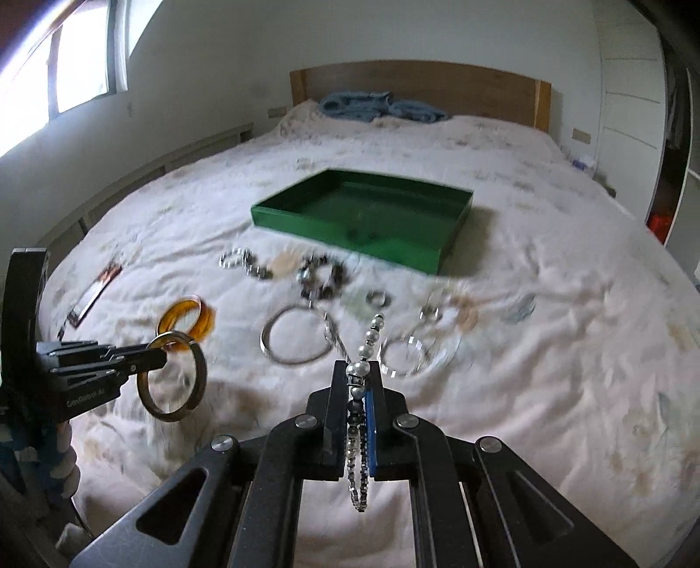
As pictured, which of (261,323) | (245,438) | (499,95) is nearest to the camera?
(245,438)

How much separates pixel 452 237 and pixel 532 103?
5.967ft

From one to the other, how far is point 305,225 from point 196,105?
1.84 meters

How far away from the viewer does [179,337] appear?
0.18 metres

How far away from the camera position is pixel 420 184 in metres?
0.44

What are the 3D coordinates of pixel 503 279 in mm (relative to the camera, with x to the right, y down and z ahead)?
(166, -21, 274)

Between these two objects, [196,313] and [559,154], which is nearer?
[196,313]

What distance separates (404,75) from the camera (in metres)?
1.32

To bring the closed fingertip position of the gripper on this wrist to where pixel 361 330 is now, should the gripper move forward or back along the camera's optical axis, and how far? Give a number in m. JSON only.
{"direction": "forward", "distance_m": 0.110}

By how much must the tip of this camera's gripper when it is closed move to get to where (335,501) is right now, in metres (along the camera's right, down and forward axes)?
(-0.015, 0.094, 0.007)

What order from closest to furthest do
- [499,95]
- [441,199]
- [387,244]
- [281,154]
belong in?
[387,244]
[441,199]
[281,154]
[499,95]

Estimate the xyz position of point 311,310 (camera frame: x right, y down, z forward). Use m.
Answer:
(-0.045, 0.013, 0.262)

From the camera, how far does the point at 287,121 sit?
1.37 metres

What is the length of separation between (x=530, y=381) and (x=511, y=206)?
14.77 inches

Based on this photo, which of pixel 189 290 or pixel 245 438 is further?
pixel 189 290

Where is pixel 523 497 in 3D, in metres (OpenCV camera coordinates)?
(0.039, 0.046, 0.040)

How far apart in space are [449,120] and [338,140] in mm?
713

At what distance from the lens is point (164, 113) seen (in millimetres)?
1037

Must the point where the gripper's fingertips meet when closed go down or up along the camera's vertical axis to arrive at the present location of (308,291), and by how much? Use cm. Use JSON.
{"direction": "up", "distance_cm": 4.3}

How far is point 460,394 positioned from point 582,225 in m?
0.47

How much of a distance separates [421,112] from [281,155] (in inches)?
36.28

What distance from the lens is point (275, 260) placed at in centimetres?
32.9

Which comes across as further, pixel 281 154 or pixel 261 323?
pixel 281 154

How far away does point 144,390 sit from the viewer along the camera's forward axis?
16.1 centimetres

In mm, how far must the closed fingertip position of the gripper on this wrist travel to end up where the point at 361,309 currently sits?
132

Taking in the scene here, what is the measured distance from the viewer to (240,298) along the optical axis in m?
0.28

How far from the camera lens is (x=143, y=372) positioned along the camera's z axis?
0.17m
